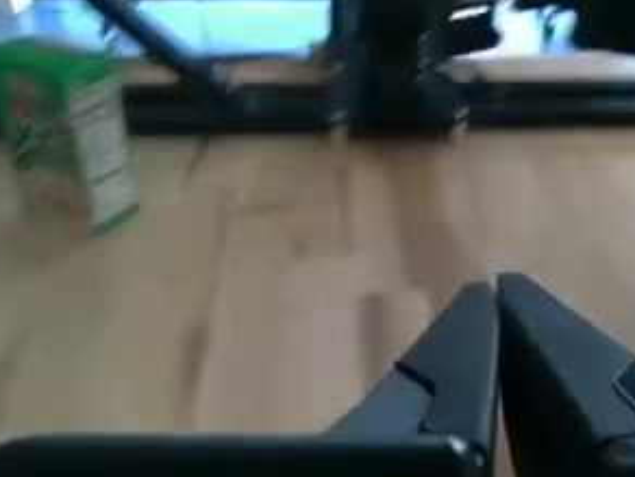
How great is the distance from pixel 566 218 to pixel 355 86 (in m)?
0.23

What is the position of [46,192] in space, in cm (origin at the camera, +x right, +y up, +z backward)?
(-18.3, 3.3, -52.0)

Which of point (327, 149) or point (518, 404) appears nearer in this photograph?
point (518, 404)

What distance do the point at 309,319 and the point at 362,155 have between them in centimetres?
20.4

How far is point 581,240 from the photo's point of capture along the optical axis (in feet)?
1.61

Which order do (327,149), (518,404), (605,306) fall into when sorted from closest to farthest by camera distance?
(518,404)
(605,306)
(327,149)

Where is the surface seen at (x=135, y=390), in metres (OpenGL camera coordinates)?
(-0.094, -0.079, -0.403)

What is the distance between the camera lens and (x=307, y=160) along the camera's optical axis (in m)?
0.60

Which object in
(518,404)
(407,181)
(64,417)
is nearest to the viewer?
(518,404)

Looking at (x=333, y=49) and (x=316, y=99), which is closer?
(x=316, y=99)

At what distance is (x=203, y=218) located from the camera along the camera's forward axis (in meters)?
0.53

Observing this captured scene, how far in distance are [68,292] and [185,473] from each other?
459mm

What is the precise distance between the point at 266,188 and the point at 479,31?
0.30 m

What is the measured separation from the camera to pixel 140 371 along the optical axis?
16.32 inches

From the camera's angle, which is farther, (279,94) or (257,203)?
(279,94)

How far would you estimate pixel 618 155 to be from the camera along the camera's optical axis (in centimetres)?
58.6

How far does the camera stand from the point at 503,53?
74.8 centimetres

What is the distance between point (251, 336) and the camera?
432 millimetres

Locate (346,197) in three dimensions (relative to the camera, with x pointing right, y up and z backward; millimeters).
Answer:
(24, 33, -551)

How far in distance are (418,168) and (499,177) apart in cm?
6.7

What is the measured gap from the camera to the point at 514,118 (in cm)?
63.3

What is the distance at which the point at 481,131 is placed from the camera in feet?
2.08
